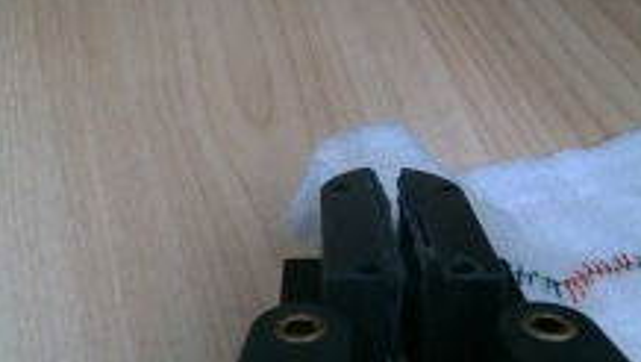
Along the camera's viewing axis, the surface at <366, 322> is 7.4 cm out.
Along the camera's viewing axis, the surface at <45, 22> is 14.8 cm out.
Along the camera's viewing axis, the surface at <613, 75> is 16.4 cm out.
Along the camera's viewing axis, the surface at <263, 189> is 13.4 cm out.
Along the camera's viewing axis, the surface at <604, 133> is 15.4 cm out.
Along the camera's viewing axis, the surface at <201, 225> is 12.9 cm out.
